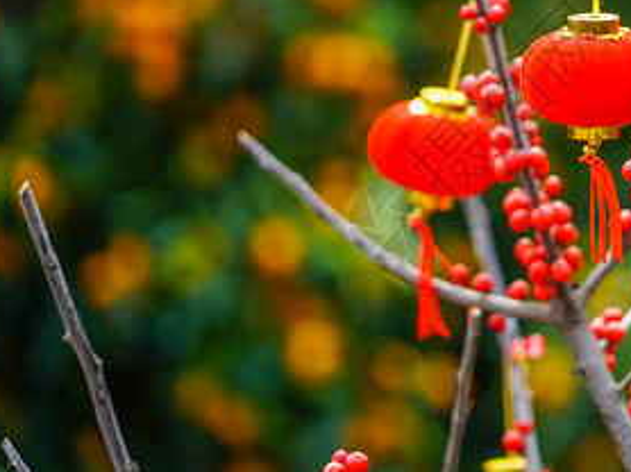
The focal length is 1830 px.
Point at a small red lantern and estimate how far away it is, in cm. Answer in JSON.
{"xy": [432, 171], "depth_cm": 65.8}
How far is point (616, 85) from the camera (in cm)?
58.0
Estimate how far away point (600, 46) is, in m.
0.581
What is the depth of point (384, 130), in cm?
67.2
